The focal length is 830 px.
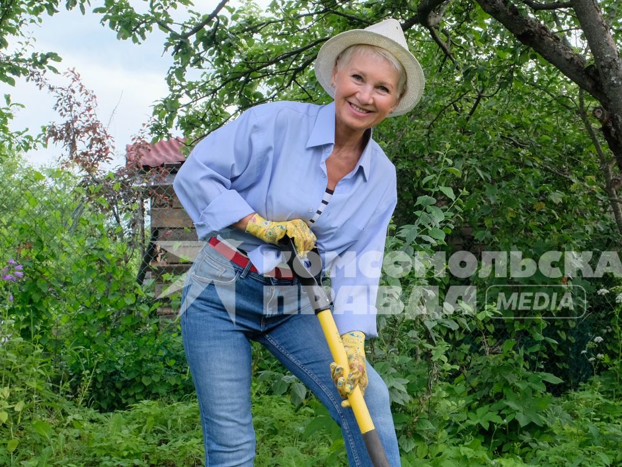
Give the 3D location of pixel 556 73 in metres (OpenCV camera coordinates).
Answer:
(1.65, -1.08, 5.50)

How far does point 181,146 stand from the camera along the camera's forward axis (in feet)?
18.7

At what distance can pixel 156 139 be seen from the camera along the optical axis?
5.05 meters

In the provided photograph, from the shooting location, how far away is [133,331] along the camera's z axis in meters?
5.77

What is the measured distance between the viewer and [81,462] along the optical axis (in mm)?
4234

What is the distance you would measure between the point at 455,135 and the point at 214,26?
1.58 metres

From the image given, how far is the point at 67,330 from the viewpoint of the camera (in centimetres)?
570

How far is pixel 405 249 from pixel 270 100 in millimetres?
1945

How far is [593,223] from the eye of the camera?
5.46 m

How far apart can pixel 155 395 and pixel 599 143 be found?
131 inches

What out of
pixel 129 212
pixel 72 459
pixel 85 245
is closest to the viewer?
pixel 72 459

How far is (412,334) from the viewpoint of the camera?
12.1 feet

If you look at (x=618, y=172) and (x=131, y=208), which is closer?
(x=618, y=172)

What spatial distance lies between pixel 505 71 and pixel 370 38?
2.71 metres

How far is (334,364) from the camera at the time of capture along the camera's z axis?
7.70ft

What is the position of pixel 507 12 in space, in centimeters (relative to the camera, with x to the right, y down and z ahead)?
(97, -108, 407)

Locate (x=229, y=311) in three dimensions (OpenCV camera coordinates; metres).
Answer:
(-0.23, 0.23, 2.45)

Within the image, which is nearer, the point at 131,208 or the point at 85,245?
the point at 85,245

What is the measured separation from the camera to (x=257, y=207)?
248cm

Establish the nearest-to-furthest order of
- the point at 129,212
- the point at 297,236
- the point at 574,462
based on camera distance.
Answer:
the point at 297,236 → the point at 574,462 → the point at 129,212

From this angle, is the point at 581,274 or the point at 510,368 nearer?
the point at 510,368

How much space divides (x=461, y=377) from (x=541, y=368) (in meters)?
1.30

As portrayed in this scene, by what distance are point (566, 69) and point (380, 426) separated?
2337 millimetres
